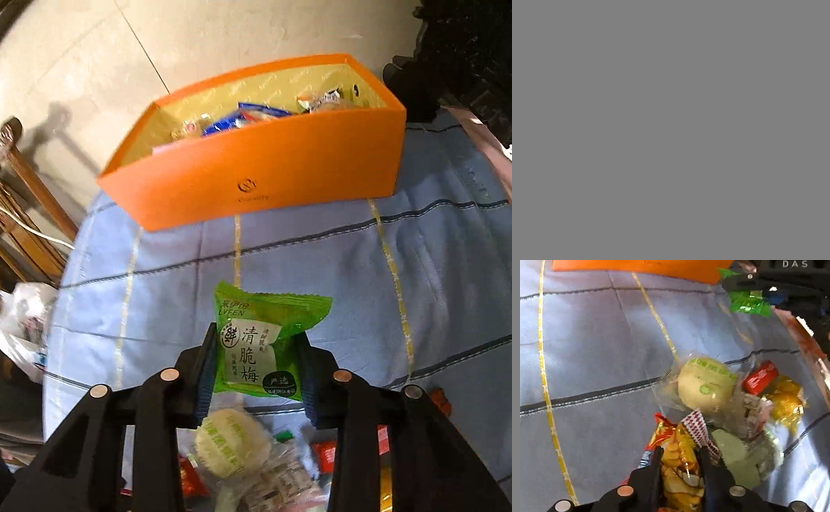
The distance from the camera to the spot at pixel x=541, y=455 comes out to 14.2cm.
The front-to-back separation from the spot at pixel x=520, y=420 back to the spot at pixel x=800, y=449 is 12.7cm.
Relative to the camera, the spot at pixel x=573, y=422 sits at a depth of 16.9cm.
Of the spot at pixel x=634, y=481 and the spot at pixel x=539, y=344, the more remote from the camera is the spot at pixel x=539, y=344.
The picture puts the spot at pixel x=541, y=338 at a depth of 19.1cm.
